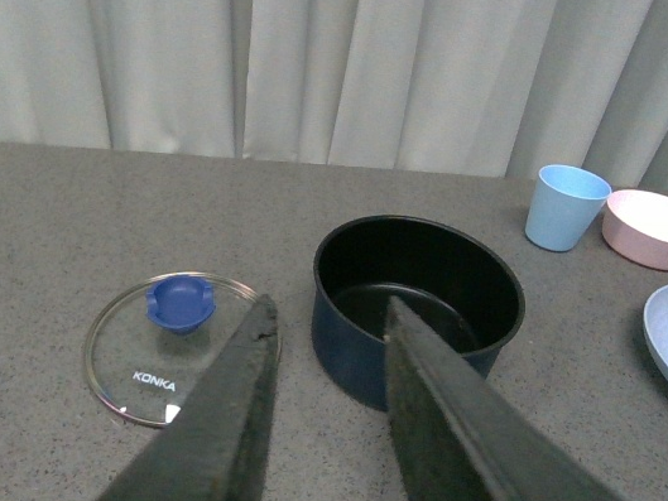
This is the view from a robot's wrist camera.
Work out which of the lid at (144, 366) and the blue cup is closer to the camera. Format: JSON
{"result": "lid"}
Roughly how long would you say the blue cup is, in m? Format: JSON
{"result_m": 0.103}
